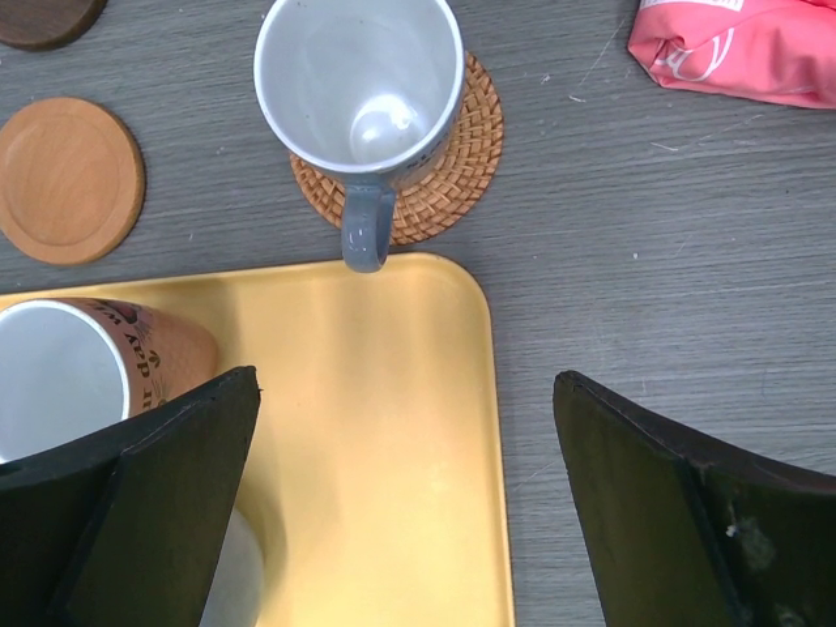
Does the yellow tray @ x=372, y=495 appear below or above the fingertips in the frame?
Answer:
below
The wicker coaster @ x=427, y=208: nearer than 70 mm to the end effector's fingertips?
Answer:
no
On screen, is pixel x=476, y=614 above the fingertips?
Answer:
no
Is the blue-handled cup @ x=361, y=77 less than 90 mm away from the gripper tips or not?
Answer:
no
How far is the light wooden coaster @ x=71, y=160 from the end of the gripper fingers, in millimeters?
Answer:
about 240 mm
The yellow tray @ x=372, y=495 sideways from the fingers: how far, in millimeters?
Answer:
18 mm to the left
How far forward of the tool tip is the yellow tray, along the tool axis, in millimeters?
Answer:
about 18 mm
